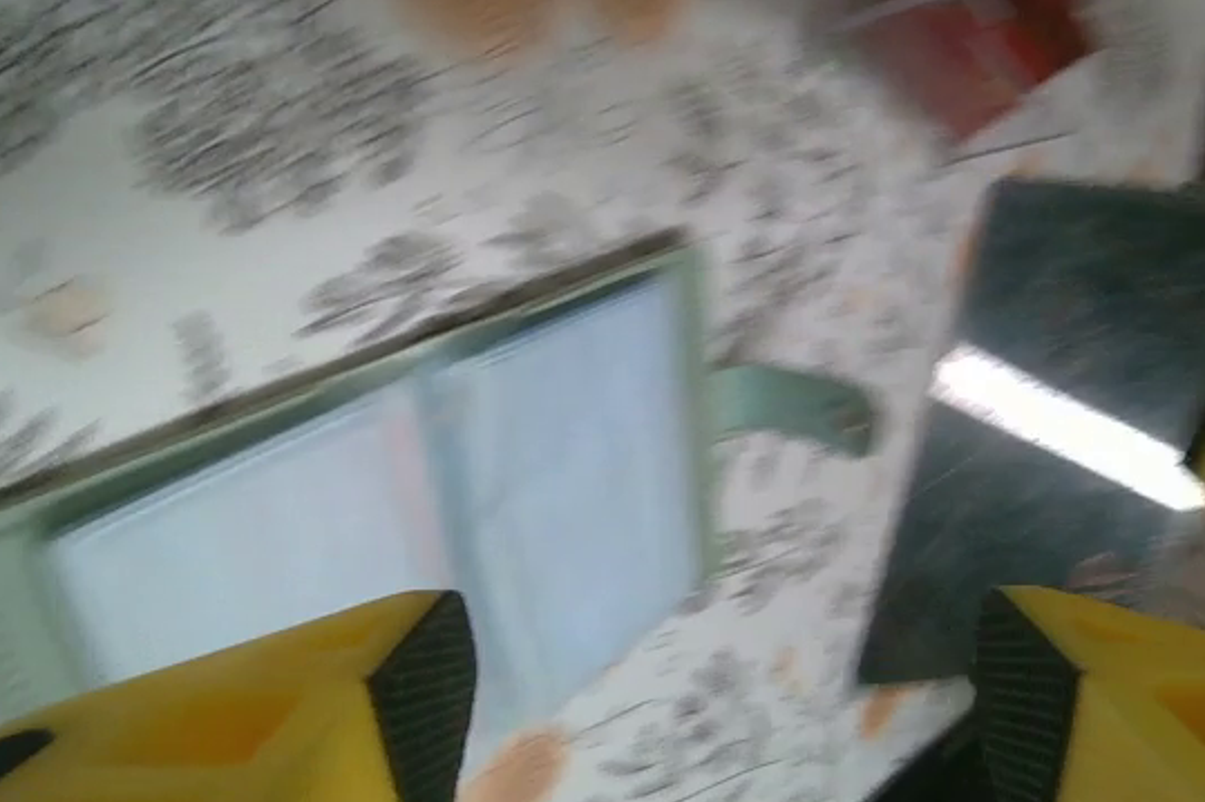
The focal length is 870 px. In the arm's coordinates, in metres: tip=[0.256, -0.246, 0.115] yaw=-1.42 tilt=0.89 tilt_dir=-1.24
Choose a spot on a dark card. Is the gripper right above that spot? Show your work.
Dark card: at (1080, 376)
Where the gripper would land: (305, 410)
Gap right in the image ≈ 0.060 m
Gap up in the image ≈ 0.014 m
Image right, in the arm's axes = (cos(yaw), sin(yaw)) = (cos(-1.42), sin(-1.42)) = (0.150, -0.989)
Image up, in the arm's axes = (-sin(yaw), cos(yaw)) = (0.989, 0.150)
Move = gap right * image right + gap up * image up = 0.060 * (0.150, -0.989) + 0.014 * (0.989, 0.150) = (0.023, -0.057) m
New position = tip + move = (0.256, -0.246) + (0.023, -0.057) = (0.279, -0.303) m
Length of the move = sqrt(0.023^2 + (-0.057)^2) = 0.061 m
Lined up (within 0.02 m)? 0.061 >= 0.02, so no
